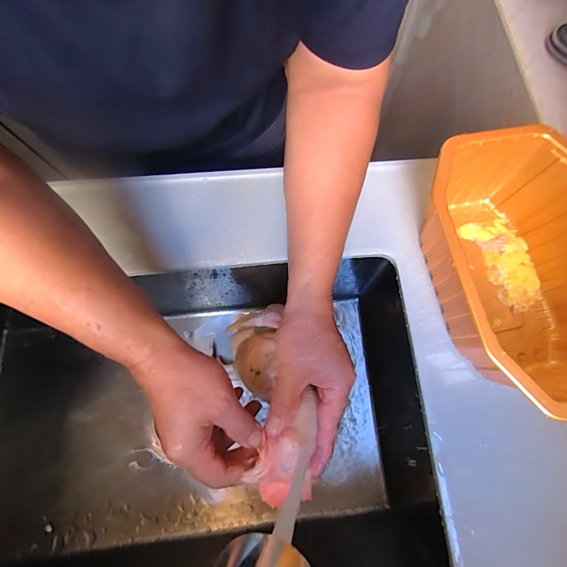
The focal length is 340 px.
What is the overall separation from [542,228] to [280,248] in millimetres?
305

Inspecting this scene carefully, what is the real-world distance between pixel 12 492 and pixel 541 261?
80.4 centimetres

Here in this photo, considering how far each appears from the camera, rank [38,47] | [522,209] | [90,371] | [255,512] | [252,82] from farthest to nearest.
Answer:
1. [90,371]
2. [255,512]
3. [522,209]
4. [252,82]
5. [38,47]

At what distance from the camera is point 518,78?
1.330 feet

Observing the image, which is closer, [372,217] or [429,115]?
[372,217]

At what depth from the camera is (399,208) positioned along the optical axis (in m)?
0.40

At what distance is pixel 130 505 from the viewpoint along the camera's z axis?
1.813 ft

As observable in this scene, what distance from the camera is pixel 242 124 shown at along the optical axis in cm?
47.8

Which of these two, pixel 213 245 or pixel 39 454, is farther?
pixel 39 454

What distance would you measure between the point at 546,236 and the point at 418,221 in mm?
141

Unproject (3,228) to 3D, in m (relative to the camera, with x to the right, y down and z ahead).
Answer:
(-0.196, -0.041, 0.256)

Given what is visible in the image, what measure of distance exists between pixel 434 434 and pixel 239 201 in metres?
0.34

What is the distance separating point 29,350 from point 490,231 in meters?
0.73

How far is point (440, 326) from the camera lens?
1.221ft

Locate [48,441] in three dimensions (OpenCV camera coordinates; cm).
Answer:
(-35.7, 24.1, 57.8)

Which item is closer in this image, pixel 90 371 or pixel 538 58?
pixel 538 58

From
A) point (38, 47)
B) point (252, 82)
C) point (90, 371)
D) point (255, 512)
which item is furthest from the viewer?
point (90, 371)

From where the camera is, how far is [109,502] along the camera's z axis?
0.56m

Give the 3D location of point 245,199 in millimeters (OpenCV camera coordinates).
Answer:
(-45, -108, 424)

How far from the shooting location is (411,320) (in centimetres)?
37.7

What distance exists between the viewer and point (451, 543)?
1.078ft

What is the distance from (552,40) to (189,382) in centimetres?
60.5

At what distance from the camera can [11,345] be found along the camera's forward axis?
24.08 inches
